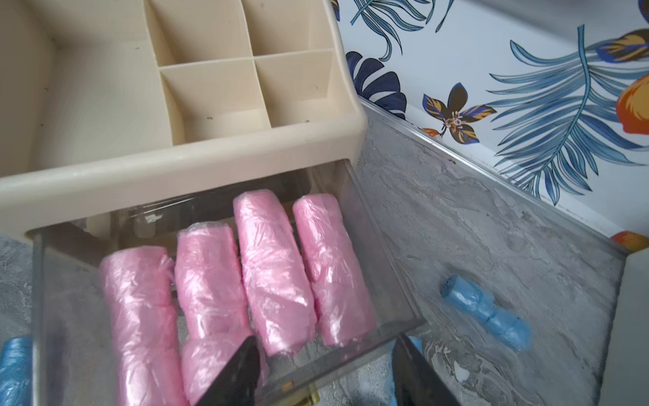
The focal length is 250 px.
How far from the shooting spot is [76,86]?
178 mm

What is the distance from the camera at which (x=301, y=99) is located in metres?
0.19

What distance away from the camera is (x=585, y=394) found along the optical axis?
320mm

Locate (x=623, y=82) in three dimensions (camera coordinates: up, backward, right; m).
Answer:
(0.150, -0.335, 0.401)

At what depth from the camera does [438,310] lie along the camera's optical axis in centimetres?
35.4

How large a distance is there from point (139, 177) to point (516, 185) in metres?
0.60

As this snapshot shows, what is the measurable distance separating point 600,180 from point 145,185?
2.051 ft

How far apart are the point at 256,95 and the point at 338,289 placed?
13.4cm

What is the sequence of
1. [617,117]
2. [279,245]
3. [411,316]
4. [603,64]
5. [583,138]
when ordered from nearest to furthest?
[411,316]
[279,245]
[603,64]
[617,117]
[583,138]

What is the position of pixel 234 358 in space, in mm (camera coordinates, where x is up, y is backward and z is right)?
(-46, -80, -28)

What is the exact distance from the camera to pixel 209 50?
0.19 metres

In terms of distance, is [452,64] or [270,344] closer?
[270,344]

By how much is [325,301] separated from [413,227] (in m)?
0.29

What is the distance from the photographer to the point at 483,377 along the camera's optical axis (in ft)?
1.05

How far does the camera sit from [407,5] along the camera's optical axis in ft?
1.46

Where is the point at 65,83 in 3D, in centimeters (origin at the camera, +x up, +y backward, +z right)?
(7.7, -17.9, -17.9)

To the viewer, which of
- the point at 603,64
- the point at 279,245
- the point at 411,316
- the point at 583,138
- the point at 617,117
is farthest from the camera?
the point at 583,138

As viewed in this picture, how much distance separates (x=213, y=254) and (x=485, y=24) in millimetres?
492

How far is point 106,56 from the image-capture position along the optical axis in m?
0.20

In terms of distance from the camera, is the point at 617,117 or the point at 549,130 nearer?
the point at 617,117

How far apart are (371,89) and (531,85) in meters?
0.30

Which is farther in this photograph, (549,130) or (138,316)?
(549,130)

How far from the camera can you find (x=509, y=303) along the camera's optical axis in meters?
0.37
